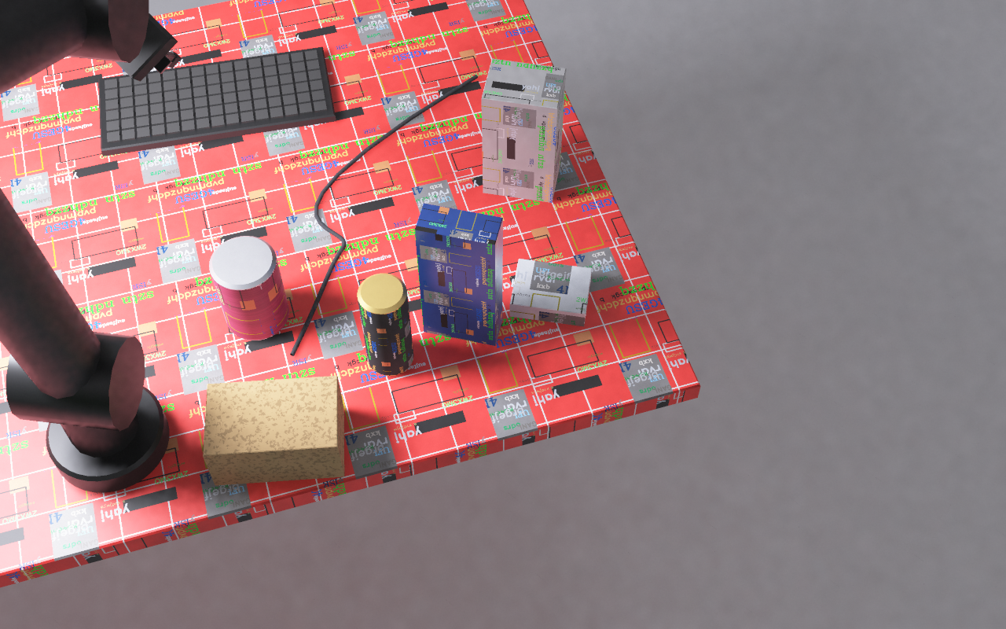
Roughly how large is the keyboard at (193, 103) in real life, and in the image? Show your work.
Real size ≈ 29.9 cm
Endpoints: (100, 117), (329, 84)
Size in the image = √((329 - 100)² + (117 - 84)²) = 231 px
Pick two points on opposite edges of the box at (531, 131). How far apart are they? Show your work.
Real size ≈ 9.4 cm
Endpoints: (482, 128), (561, 133)
Size in the image = √((561 - 482)² + (133 - 128)²) = 79 px
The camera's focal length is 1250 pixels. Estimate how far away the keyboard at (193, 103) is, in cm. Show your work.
Depth = focal length × real size / size in the image = 1250 × 29.9 / 231 = 161.8 cm
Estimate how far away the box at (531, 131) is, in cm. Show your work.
Depth = focal length × real size / size in the image = 1250 × 9.4 / 79 = 148.7 cm
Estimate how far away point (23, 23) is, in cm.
98.1
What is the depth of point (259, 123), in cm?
162.5
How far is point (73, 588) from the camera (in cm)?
227.2
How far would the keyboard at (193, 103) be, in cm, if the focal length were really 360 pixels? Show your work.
Depth = focal length × real size / size in the image = 360 × 29.9 / 231 = 46.6 cm
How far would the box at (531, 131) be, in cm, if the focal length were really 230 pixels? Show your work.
Depth = focal length × real size / size in the image = 230 × 9.4 / 79 = 27.4 cm
